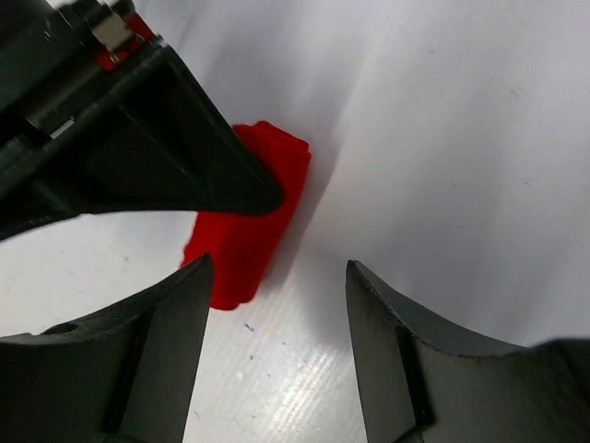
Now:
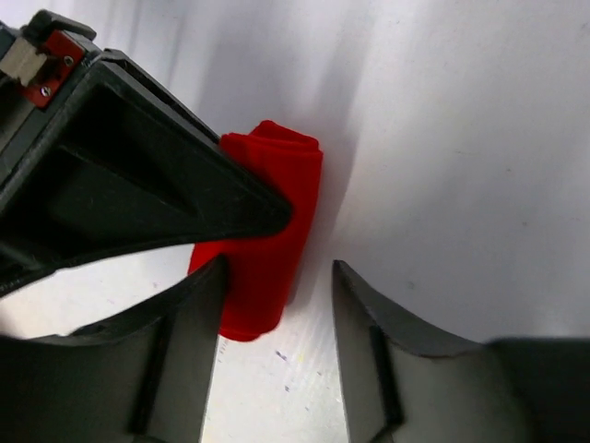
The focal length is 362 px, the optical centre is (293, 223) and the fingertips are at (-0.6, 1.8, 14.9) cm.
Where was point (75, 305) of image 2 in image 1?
[25, 275]
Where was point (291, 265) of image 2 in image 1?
[275, 245]
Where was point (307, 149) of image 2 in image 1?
[302, 147]
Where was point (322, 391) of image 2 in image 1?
[284, 359]
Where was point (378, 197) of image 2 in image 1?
[353, 197]
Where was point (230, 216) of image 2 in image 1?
[233, 193]
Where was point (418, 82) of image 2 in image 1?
[394, 111]
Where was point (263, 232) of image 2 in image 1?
[259, 211]
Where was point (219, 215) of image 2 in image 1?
[225, 190]
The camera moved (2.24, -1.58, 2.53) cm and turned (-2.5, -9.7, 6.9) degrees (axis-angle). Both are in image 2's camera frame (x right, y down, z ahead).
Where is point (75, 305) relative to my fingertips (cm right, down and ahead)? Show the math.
Match in image 1: (25, 275)
Lens distortion: small
Without the rotation = (25, 275) rotated by (2.5, 9.7, -6.9) degrees = (117, 280)
Parallax in x = 117 - 75 = 42 px
Pixels from centre = 117 - 293 = -176 px
Depth = (focal length · move right - pixels from centre · move ahead) / parallax = (362 · 2.24 - (-176) · 2.53) / 42 = (810.88 - (-445.28)) / 42 = 1256.16 / 42 = 29.9 cm
Right of the camera ≈ -18.2 cm
Down from the camera ≈ 6.8 cm
From the fingertips = (right, down, depth) - fingertips = (-18.2, 6.8, 29.9) - (-0.6, 1.8, 14.9) = (-17.6, 5.0, 15.0) cm
Between the fingers? no
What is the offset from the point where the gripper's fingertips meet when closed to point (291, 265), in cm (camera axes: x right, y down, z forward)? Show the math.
Match in image 1: (275, 245)
Lens distortion: small
Without the rotation = (275, 245) rotated by (2.5, 9.7, -6.9) degrees = (338, 228)
Parallax in x = 338 - 291 = 47 px
Pixels from centre = 338 - 293 = 45 px
Depth = (focal length · move right - pixels from centre · move ahead) / parallax = (362 · 2.24 - 45 · 2.53) / 47 = (810.88 - 113.85) / 47 = 697.03 / 47 = 14.8 cm
Right of the camera = (x - centre x) · depth / focal length = (291 - 293) · 14.8 / 362 = -0.1 cm
Down from the camera = (y - centre y) · depth / focal length = (265 - 223) · 14.8 / 362 = 1.7 cm
From the fingertips = (right, down, depth) - fingertips = (-0.1, 1.7, 14.8) - (-0.6, 1.8, 14.9) = (0.5, -0.1, -0.1) cm
Between the fingers? yes
